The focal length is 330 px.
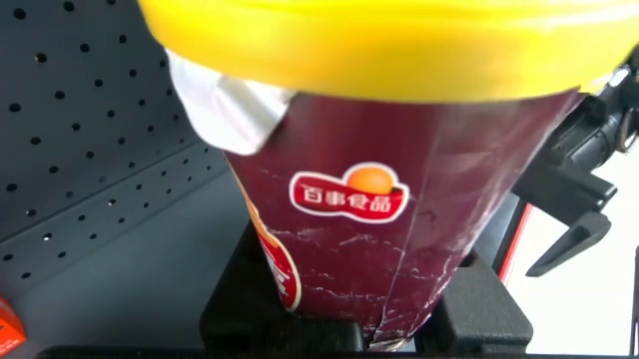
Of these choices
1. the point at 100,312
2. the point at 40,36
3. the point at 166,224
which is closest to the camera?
the point at 40,36

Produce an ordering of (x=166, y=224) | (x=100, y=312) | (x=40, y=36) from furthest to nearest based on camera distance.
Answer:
(x=166, y=224) → (x=100, y=312) → (x=40, y=36)

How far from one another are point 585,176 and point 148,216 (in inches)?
14.99

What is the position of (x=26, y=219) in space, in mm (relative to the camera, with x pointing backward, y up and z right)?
(-226, -25, -206)

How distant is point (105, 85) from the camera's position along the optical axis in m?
0.23

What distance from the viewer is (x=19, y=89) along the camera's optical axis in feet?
0.62

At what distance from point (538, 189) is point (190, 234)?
316 millimetres

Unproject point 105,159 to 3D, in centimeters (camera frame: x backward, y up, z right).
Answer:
(-25.2, 2.0, -16.7)

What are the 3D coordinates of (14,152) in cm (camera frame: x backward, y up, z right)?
(-20.2, 2.0, -19.1)

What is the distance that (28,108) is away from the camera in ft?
0.65

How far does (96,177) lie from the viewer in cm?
25.3

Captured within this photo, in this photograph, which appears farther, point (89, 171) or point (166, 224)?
point (166, 224)

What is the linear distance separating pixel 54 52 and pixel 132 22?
0.172ft

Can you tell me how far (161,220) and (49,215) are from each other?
0.290 feet

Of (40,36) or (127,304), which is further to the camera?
(127,304)

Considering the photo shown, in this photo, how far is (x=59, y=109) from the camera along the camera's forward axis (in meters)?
0.21

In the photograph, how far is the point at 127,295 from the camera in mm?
255

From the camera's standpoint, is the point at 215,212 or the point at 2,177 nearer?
the point at 2,177

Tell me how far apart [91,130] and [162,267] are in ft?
0.40

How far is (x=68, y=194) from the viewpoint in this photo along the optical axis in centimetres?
24.4

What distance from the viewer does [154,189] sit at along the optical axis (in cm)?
30.4

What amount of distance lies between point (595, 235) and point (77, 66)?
37.6 cm

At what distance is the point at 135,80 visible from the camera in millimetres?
243
